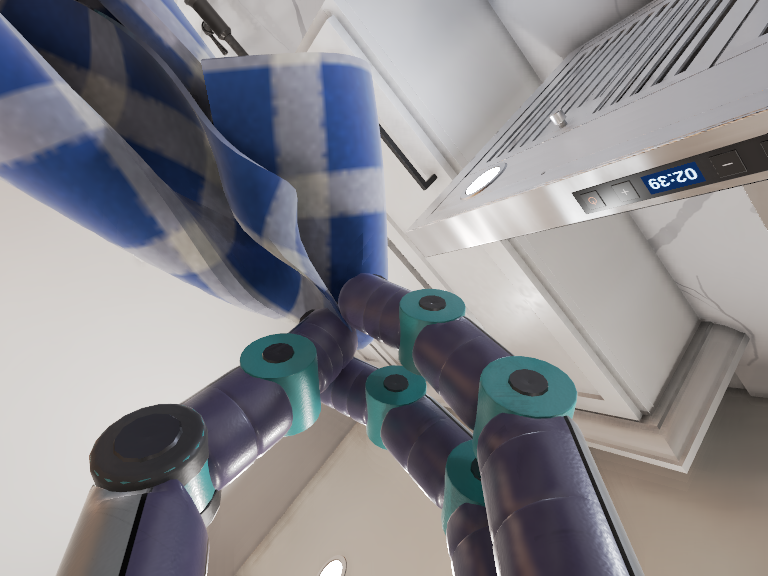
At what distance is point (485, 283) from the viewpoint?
1.062 meters

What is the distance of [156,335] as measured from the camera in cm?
216.5

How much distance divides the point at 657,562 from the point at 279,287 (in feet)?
4.274

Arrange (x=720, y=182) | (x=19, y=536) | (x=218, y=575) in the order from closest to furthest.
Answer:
(x=720, y=182), (x=19, y=536), (x=218, y=575)

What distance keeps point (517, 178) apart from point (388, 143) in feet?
1.210

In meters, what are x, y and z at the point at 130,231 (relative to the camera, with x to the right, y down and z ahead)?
(-0.052, -0.012, 0.099)

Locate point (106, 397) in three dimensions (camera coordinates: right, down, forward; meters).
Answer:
(-1.190, 0.470, 2.063)

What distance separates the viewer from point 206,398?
0.279 ft

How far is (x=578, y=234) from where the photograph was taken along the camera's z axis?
97.4 cm

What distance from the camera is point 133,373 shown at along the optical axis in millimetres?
2115

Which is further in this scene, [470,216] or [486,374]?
[470,216]

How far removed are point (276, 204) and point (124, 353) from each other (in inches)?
91.04

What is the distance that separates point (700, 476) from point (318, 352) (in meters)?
1.374

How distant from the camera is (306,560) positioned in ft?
6.419

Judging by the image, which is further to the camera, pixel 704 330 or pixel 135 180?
pixel 704 330

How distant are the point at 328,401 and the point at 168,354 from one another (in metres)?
2.301

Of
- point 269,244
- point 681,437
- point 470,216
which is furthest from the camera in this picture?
point 681,437

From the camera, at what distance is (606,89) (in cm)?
55.2

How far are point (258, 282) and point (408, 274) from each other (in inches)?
45.36

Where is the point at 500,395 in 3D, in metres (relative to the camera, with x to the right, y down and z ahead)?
(0.018, 0.016, 0.073)

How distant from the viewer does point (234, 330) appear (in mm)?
2319

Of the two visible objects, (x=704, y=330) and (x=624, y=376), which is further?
(x=704, y=330)

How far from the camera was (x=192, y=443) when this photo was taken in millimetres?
75
